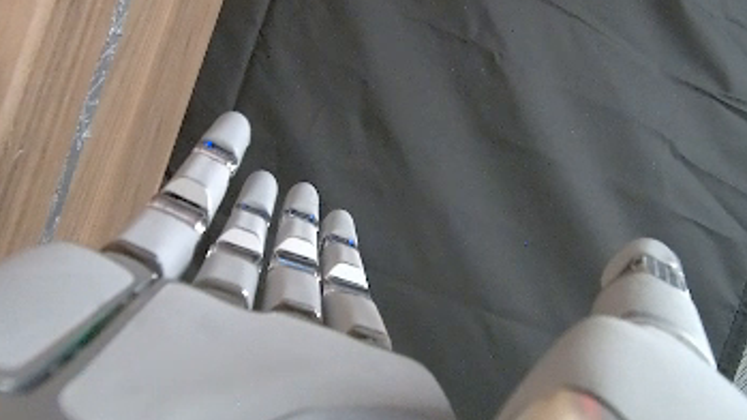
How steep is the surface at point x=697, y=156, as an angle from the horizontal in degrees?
90°.
